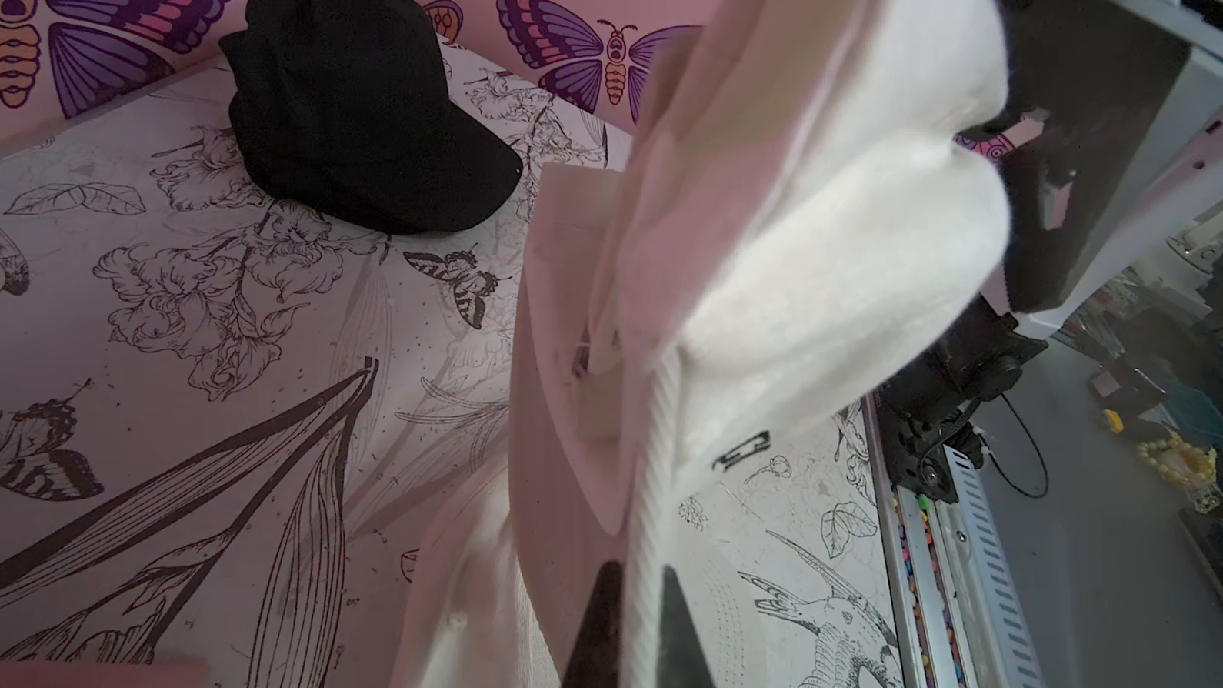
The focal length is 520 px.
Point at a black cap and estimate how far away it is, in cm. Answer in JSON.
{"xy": [354, 135], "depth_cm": 39.5}
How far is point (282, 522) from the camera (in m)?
0.285
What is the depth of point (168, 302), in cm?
33.4
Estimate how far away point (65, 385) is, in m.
0.286
